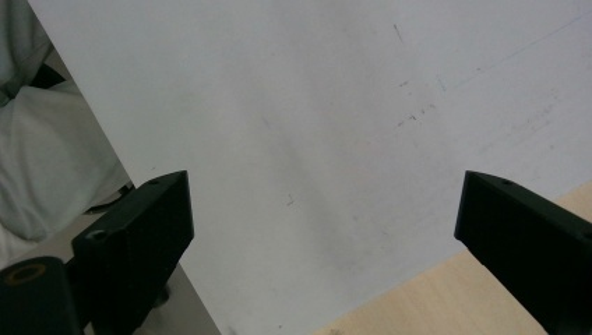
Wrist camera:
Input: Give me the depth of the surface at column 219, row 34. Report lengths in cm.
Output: ~23.0 centimetres
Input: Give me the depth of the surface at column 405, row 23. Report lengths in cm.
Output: ~23.6 centimetres
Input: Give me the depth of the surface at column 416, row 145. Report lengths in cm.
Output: ~24.2 centimetres
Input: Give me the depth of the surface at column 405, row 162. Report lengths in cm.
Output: ~24.2 centimetres
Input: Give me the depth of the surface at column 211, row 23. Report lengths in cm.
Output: ~22.9 centimetres
